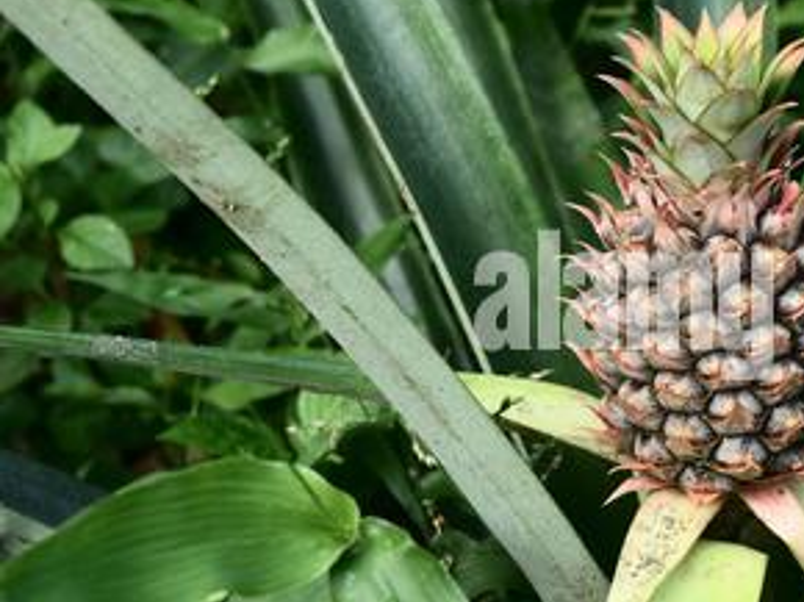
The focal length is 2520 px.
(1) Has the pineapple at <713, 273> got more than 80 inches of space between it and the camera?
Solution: No.
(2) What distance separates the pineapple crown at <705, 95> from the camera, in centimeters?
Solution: 88.1 centimeters.
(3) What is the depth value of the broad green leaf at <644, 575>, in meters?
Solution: 0.848 meters.
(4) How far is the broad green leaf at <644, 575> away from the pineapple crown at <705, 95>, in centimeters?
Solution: 16.9 centimeters.
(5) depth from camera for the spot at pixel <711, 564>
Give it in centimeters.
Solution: 86.7 centimeters.
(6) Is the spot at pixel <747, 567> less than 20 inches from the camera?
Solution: No.
